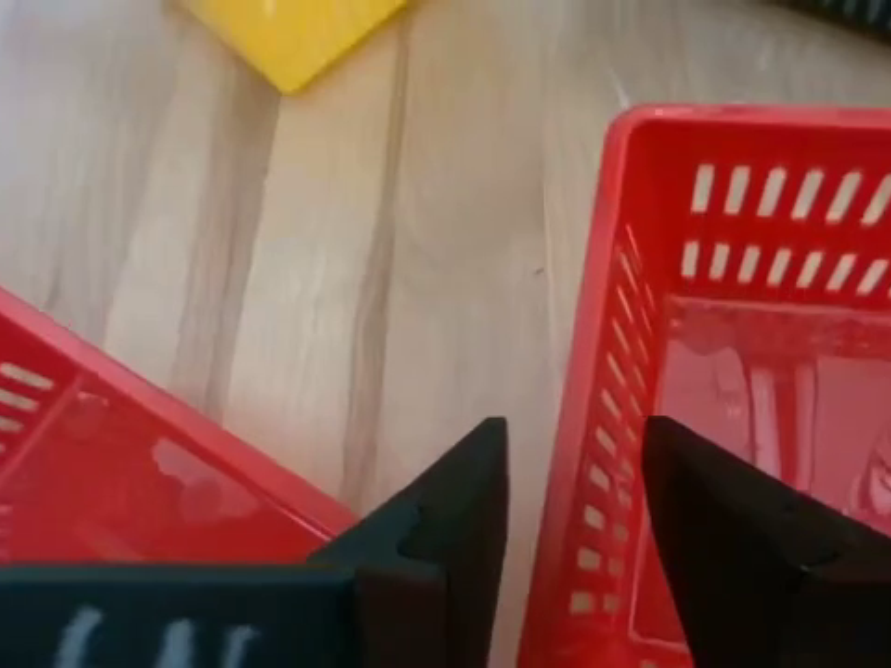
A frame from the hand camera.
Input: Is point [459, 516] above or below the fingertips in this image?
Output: below
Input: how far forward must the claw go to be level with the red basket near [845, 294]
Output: 0.046 m
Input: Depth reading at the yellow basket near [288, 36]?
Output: 0.191 m
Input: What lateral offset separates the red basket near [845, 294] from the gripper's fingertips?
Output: 0.070 m right
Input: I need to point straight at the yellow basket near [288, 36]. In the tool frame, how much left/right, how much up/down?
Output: 0.083 m left and 0.079 m up
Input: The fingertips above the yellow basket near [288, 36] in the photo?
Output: no
